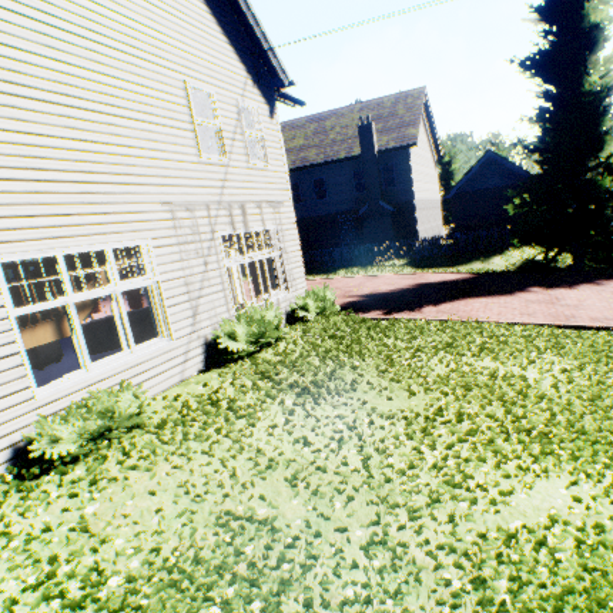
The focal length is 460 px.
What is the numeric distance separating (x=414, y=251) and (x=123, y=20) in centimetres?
2132

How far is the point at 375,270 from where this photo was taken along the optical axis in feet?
87.7

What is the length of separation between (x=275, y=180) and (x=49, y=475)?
31.8 ft

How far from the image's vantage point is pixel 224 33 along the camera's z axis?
11898 mm

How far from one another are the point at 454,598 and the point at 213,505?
2958mm

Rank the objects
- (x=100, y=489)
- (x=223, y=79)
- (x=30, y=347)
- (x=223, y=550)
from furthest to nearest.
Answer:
(x=223, y=79), (x=30, y=347), (x=100, y=489), (x=223, y=550)

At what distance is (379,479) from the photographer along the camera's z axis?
5822mm

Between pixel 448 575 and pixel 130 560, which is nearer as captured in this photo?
pixel 448 575

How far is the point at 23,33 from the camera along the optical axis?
7.31 metres

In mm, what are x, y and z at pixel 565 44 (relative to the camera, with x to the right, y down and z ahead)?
(11581, -11605, 19830)

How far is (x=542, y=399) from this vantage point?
764cm

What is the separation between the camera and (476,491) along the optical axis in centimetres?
540

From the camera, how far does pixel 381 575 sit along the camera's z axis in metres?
4.26

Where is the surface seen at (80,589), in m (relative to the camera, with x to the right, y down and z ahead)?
(-2.13, 2.71, 4.47)

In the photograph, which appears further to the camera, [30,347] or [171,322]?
[171,322]

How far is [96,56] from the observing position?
8413 mm

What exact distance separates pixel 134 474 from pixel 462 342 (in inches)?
328

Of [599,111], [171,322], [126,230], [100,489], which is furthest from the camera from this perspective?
[599,111]

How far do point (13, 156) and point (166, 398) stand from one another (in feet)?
14.4

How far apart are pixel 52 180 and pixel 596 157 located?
21.6 m

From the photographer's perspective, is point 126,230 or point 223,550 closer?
point 223,550

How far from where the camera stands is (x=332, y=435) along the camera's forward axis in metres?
6.89

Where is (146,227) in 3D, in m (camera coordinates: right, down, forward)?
(-2.96, -1.46, 9.03)
